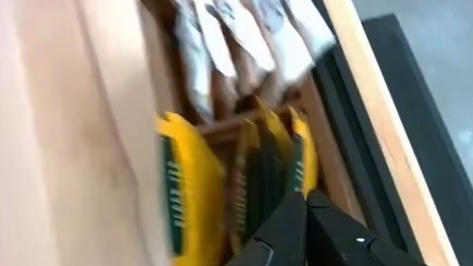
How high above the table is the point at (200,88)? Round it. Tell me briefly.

Its height is 7 cm.

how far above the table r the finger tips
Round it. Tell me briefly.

The tips are 10 cm up.

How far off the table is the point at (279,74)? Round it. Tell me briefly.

Its height is 7 cm.

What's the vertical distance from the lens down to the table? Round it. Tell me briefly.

It's 21 cm up.

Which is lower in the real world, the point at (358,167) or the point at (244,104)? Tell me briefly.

It's the point at (358,167).

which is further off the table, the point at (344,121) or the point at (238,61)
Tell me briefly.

The point at (238,61) is higher.

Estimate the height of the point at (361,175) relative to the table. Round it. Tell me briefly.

Its height is 2 cm.

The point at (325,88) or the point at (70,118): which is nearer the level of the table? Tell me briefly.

The point at (70,118) is lower.

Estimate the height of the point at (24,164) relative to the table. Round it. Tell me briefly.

Its height is 0 cm.

